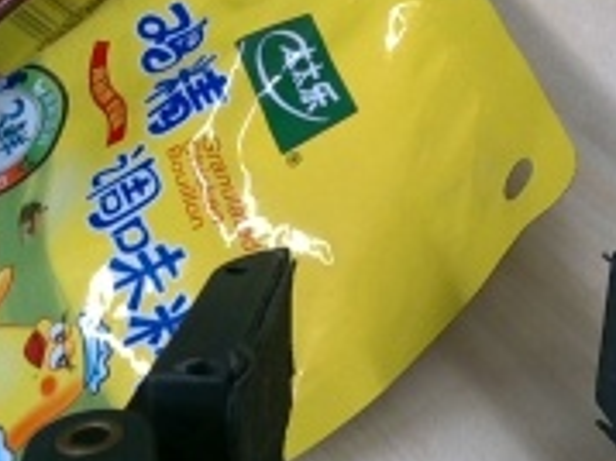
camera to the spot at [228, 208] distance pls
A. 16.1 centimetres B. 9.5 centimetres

A

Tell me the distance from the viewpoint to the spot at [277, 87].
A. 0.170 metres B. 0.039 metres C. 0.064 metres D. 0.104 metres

A

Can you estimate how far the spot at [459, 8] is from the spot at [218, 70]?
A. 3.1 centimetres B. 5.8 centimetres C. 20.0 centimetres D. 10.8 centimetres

B

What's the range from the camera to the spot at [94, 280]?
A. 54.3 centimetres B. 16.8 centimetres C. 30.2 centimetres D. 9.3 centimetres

B

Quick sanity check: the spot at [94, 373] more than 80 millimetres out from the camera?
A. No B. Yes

B

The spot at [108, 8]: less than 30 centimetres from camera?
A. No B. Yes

B

